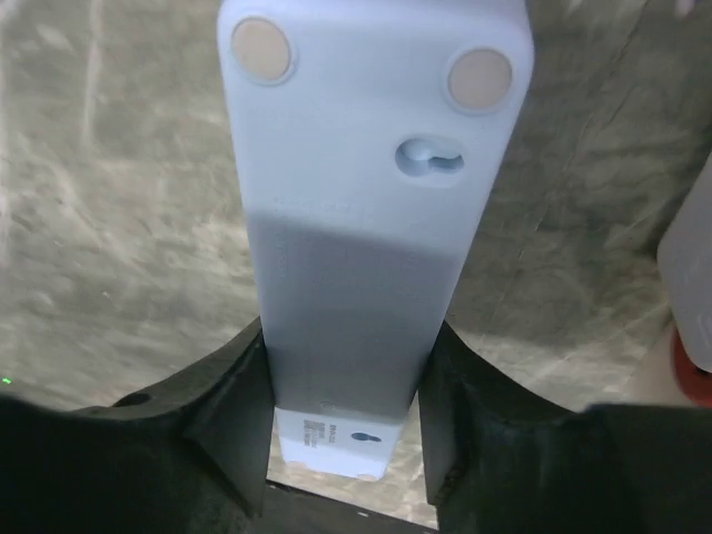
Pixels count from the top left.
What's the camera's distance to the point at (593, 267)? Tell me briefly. Roughly 13.0 cm from the viewpoint.
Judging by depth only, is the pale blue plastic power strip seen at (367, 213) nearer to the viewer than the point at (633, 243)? Yep.
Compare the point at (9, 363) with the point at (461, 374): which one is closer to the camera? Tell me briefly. I'd say the point at (461, 374).
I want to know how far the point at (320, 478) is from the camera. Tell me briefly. Around 23.5 cm.
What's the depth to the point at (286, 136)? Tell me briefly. 6.7 cm, roughly.
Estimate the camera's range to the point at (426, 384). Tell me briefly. I'd estimate 11.0 cm.
